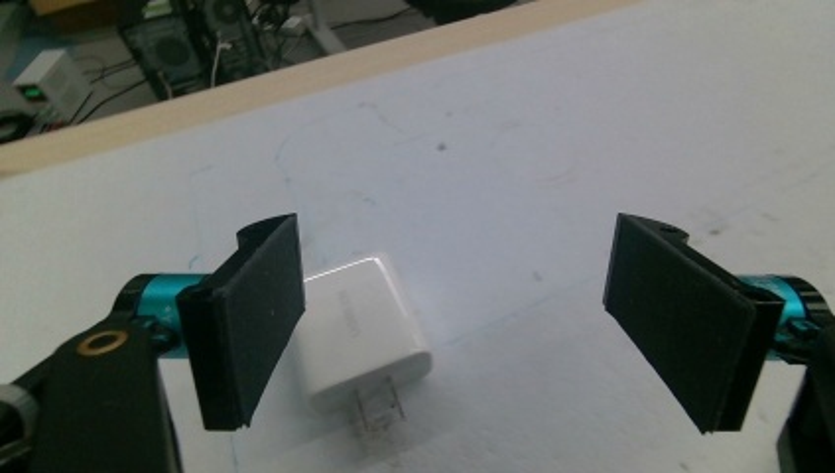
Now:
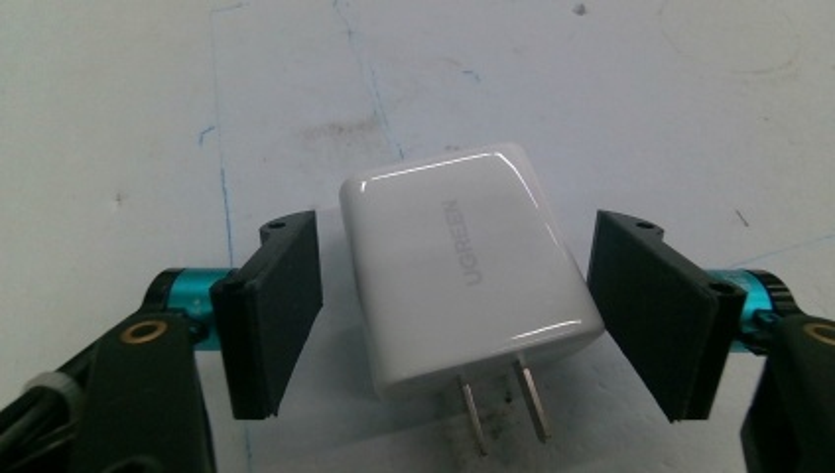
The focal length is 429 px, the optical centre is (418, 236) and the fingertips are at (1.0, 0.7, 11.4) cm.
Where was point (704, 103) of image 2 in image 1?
[518, 203]
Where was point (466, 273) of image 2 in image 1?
[351, 330]
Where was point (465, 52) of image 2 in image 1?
[366, 185]
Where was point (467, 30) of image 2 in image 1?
[367, 169]
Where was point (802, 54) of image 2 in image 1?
[577, 164]
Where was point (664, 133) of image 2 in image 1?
[493, 227]
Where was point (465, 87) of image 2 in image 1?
[366, 210]
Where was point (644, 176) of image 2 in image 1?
[480, 257]
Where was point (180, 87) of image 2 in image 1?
[172, 230]
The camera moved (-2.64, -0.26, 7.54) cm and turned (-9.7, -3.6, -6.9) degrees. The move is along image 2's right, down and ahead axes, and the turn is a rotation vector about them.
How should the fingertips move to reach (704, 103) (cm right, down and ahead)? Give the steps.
In image 1: (518, 203)
Lens distortion: small
With the camera's turn undone = (518, 203) rotated by (9.7, 3.6, 6.9) degrees = (558, 142)
Shift in x = 558 − 704 = -146 px
Pixels from centre = 558 − 418 = 140 px
Depth = (focal length × move right − pixels from centre × move ahead) / shift = (429 × (-2.64) − 140 × 7.54) / (-146) = (-1132.56 − 1055.6) / (-146) = -2188.16 / (-146) = 15.0 cm
Right of the camera = (x − centre x) × depth / focal length = (704 − 418) × 15.0 / 429 = 10.0 cm
Down from the camera = (y − centre y) × depth / focal length = (103 − 236) × 15.0 / 429 = -4.7 cm
From the fingertips = (right, down, depth) − fingertips = (10.0, -4.7, 15.0) − (1.0, 0.7, 11.4) = (9.0, -5.4, 3.6) cm
Between the fingers? no
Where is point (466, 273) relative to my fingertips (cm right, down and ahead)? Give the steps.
In image 1: (351, 330)
Lens distortion: small
With the camera's turn undone = (351, 330) rotated by (9.7, 3.6, 6.9) degrees = (373, 249)
Shift in x = 373 − 466 = -93 px
Pixels from centre = 373 − 418 = -45 px
Depth = (focal length × move right − pixels from centre × move ahead) / shift = (429 × (-2.64) − (-45) × 7.54) / (-93) = (-1132.56 − (-339.3)) / (-93) = -793.26 / (-93) = 8.5 cm
Right of the camera = (x − centre x) × depth / focal length = (466 − 418) × 8.5 / 429 = 1.0 cm
Down from the camera = (y − centre y) × depth / focal length = (273 − 236) × 8.5 / 429 = 0.7 cm
From the fingertips = (right, down, depth) − fingertips = (1.0, 0.7, 8.5) − (1.0, 0.7, 11.4) = (0.0, 0.0, -2.9) cm
Between the fingers? maybe
